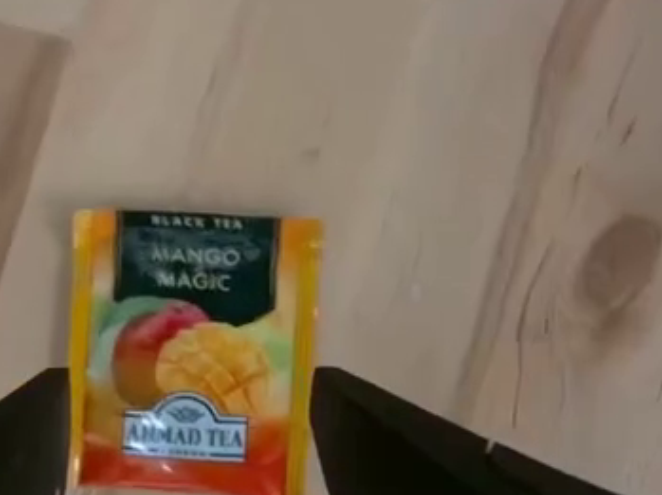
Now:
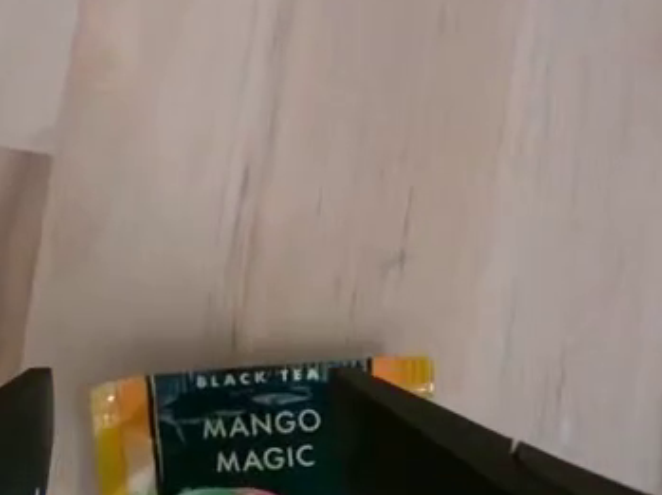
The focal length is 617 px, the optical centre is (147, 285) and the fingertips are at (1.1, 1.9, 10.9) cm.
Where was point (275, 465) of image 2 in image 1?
[201, 286]
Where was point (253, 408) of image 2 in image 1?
[190, 243]
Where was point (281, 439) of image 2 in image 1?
[208, 268]
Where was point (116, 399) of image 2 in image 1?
[93, 225]
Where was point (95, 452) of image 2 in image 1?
[72, 261]
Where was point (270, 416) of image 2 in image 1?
[202, 250]
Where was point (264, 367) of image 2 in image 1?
[204, 214]
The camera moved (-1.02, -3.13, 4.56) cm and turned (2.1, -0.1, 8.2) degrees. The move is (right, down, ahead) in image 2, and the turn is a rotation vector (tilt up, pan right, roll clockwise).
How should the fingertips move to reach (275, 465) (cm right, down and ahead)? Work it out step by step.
Same point in image 1: (201, 286)
Lens distortion: small
With the camera's turn undone = (201, 286) rotated by (-2.1, 0.1, -8.2) degrees = (203, 301)
Shift in y = 301 - 465 = -164 px
Pixels from centre = 301 - 285 = 16 px
Depth = (focal length × move down - pixels from centre × move ahead) / shift = (617 × (-3.13) - 16 × 4.56) / (-164) = (-1931.21 - 72.96) / (-164) = -2004.17 / (-164) = 12.2 cm
Right of the camera = (x - centre x) × depth / focal length = (275 - 147) × 12.2 / 617 = 2.5 cm
Down from the camera = (y - centre y) × depth / focal length = (465 - 285) × 12.2 / 617 = 3.6 cm
Offset = (right, down, depth) - fingertips = (2.5, 3.6, 12.2) - (1.1, 1.9, 10.9) = (1.4, 1.7, 1.3) cm
If I closed now, would that point be between the fingertips? no
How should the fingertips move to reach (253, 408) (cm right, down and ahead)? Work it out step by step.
Same point in image 1: (190, 243)
Lens distortion: small
With the camera's turn undone = (190, 243) rotated by (-2.1, 0.1, -8.2) degrees = (186, 260)
Shift in y = 260 - 408 = -148 px
Pixels from centre = 260 - 285 = -25 px
Depth = (focal length × move down - pixels from centre × move ahead) / shift = (617 × (-3.13) - (-25) × 4.56) / (-148) = (-1931.21 - (-114)) / (-148) = -1817.21 / (-148) = 12.3 cm
Right of the camera = (x - centre x) × depth / focal length = (253 - 147) × 12.3 / 617 = 2.1 cm
Down from the camera = (y - centre y) × depth / focal length = (408 - 285) × 12.3 / 617 = 2.5 cm
Offset = (right, down, depth) - fingertips = (2.1, 2.5, 12.3) - (1.1, 1.9, 10.9) = (1.0, 0.6, 1.4) cm
If I closed now, would that point be between the fingertips? maybe
